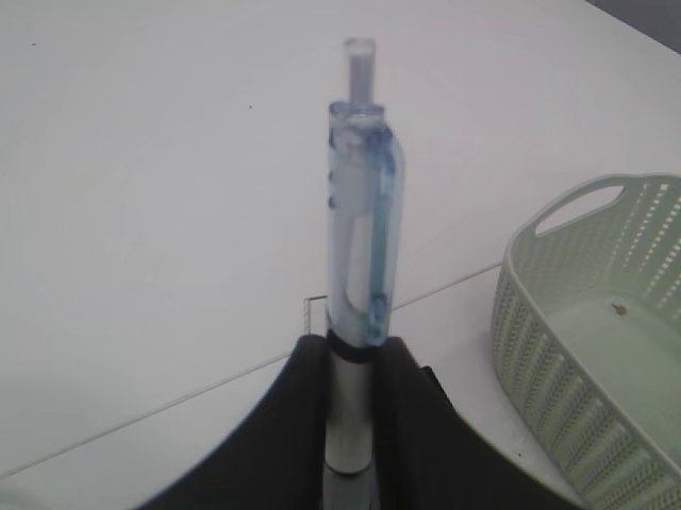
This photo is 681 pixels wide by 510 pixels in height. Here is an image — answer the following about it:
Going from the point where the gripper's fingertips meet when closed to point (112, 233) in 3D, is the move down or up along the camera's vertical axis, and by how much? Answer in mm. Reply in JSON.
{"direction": "up", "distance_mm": 35}

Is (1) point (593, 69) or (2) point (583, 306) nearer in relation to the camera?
(2) point (583, 306)

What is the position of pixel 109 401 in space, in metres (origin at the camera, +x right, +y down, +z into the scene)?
(-0.128, 0.090, 0.292)

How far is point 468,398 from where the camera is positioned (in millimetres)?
300

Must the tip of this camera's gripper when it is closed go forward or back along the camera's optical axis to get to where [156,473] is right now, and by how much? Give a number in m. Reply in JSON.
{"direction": "forward", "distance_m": 0.146}

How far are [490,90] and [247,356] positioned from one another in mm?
367

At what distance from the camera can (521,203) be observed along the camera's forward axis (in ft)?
1.361

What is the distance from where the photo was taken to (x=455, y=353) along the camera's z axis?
31.9cm

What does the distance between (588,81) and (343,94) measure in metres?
0.256

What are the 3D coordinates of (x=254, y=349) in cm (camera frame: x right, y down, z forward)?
(-5.2, 6.7, 31.7)

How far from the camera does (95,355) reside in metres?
0.310

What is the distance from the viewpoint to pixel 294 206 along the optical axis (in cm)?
40.3

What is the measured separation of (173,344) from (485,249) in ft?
0.728

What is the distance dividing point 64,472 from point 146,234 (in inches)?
6.48

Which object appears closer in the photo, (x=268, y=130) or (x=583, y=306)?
(x=583, y=306)

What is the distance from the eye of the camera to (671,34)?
739 millimetres

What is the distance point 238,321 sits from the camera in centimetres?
33.0

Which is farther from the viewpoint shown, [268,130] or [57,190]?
[268,130]

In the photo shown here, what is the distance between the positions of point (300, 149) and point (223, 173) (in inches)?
2.75

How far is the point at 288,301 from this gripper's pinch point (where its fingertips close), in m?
0.224

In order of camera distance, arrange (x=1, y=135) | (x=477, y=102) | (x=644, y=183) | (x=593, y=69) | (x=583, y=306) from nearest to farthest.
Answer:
(x=644, y=183) → (x=583, y=306) → (x=1, y=135) → (x=477, y=102) → (x=593, y=69)

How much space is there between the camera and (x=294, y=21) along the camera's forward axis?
61.4cm

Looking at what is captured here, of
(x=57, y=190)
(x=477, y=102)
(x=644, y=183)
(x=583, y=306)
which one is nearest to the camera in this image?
(x=644, y=183)

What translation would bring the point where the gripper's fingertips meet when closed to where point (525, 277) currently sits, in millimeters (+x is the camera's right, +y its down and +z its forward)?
(101, -9, 174)

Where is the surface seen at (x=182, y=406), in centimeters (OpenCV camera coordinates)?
(-8.8, 9.3, 29.1)

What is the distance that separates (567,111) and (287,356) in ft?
1.207

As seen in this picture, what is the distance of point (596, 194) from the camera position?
1.393ft
